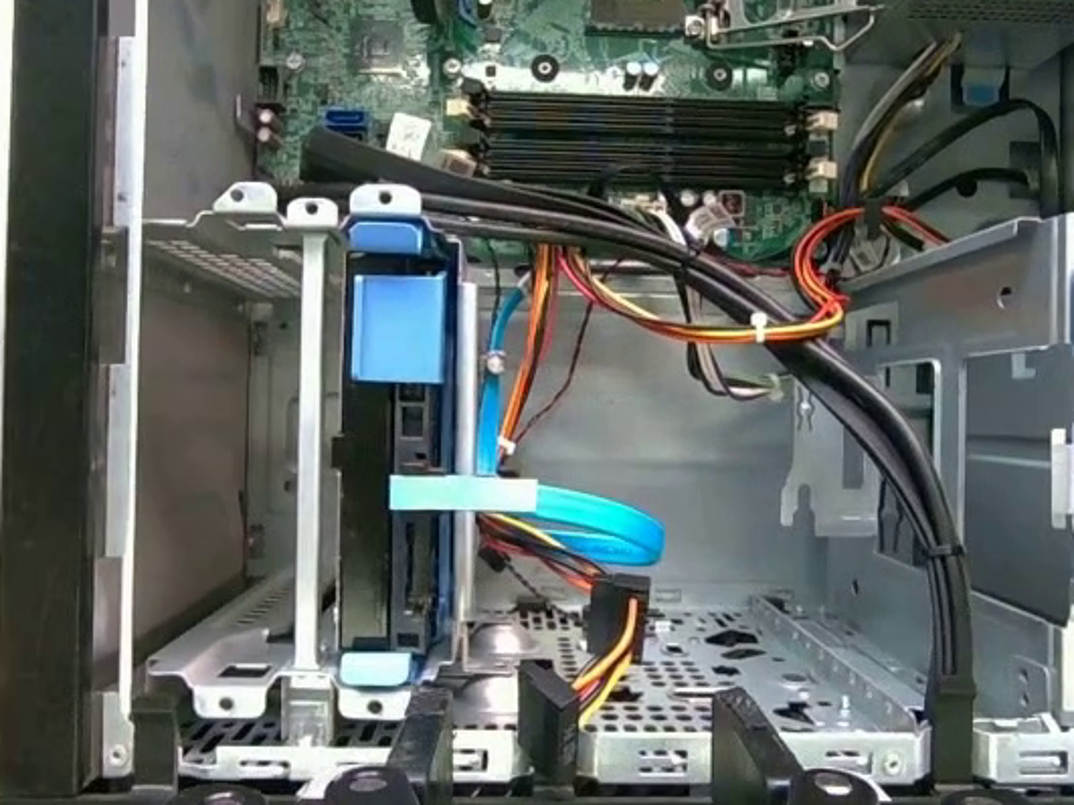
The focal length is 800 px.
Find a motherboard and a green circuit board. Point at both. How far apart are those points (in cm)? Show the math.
Motherboard: at (561, 69), depth ≈ 33.8 cm
Green circuit board: at (344, 43), depth ≈ 33.5 cm
Offset across the image ≈ 9.2 cm
Depth offset = 33.8 - 33.5 = 0.3 cm
Straight-line distance = √(offset across the image² + depth offset²) = √(9.2² + 0.3²) = 9.2 cm
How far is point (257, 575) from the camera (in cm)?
34.0
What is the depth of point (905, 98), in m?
0.332
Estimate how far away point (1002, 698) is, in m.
0.218
